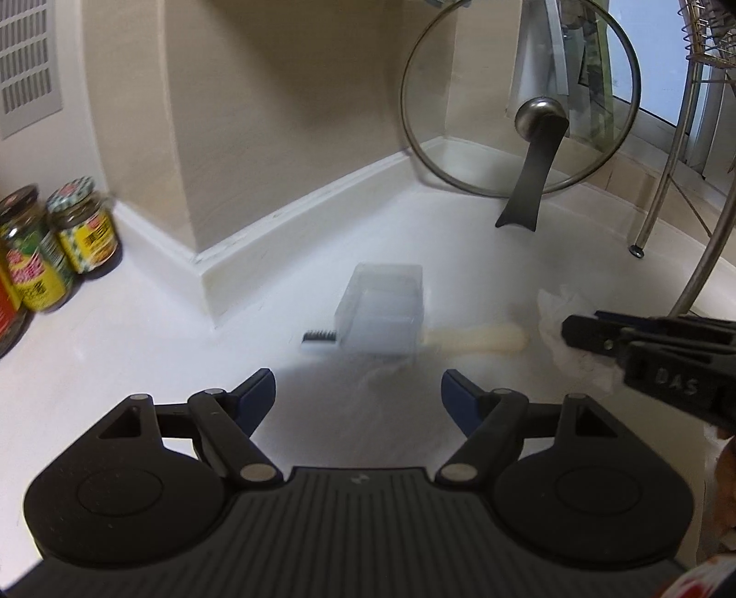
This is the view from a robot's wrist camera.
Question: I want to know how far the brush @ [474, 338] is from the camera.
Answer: 25.4 cm

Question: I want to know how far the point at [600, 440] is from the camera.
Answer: 5.9 cm

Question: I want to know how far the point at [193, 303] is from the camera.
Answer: 25.2 cm

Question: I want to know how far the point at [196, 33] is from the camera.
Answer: 14.5 cm

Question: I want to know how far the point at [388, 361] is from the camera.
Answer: 23.6 cm

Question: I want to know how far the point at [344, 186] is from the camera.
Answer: 33.6 cm

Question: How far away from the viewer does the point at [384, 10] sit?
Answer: 26.4 cm

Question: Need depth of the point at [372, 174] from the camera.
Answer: 36.9 cm

